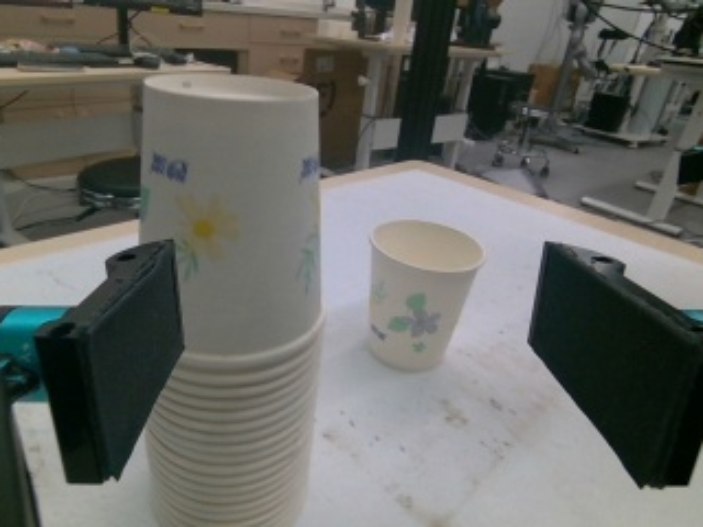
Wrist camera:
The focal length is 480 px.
Of the spot at x=273, y=23 and the spot at x=440, y=299, the one sitting further away is the spot at x=273, y=23.
Between the spot at x=668, y=409 and the spot at x=337, y=460, the nearer to the camera turns out to be the spot at x=668, y=409.
A string stretched from the spot at x=95, y=477 to the spot at x=337, y=460 would measure 19.2 centimeters.
Relative to the camera, the spot at x=332, y=143 sits at a depth of 278.8 centimeters.
Of the spot at x=95, y=477 and the spot at x=622, y=117, nearest the camera position is the spot at x=95, y=477.
The Euclidean distance from the spot at x=273, y=23 to the spot at x=440, y=299 measures 290.1 centimeters.
